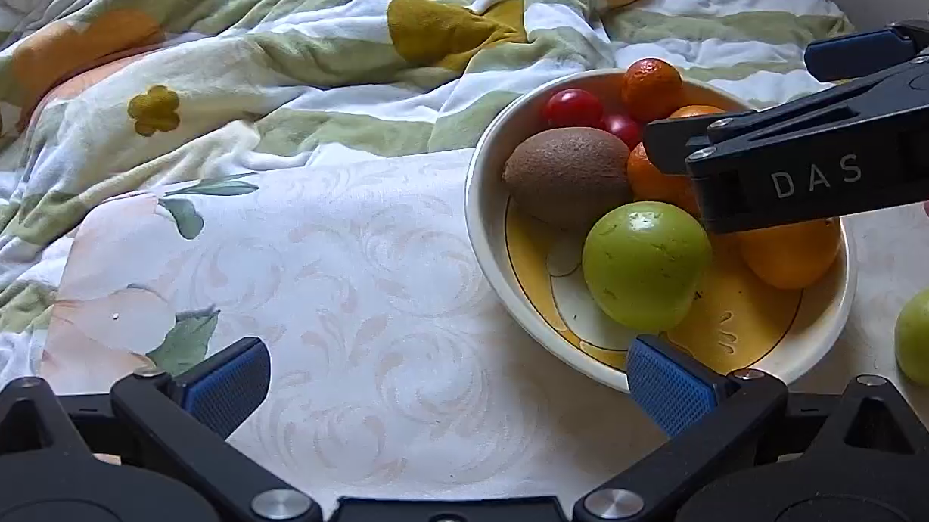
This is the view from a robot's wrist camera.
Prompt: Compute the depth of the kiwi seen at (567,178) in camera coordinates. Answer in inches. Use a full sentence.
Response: Looking through the camera, the kiwi seen at (567,178) is about 9.9in away.

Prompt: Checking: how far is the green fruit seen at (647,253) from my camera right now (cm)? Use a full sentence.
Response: From the viewpoint of this photo, the green fruit seen at (647,253) is 20.9cm away.

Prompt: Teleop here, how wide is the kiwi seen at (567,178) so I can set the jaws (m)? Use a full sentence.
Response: The real width of the kiwi seen at (567,178) is roughly 0.058m.

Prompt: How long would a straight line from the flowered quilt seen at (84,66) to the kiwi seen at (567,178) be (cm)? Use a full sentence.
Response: The direct distance between the flowered quilt seen at (84,66) and the kiwi seen at (567,178) works out to 71.2cm.

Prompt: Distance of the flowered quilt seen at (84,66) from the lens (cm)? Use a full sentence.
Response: The flowered quilt seen at (84,66) lies at roughly 64.9cm from the camera.

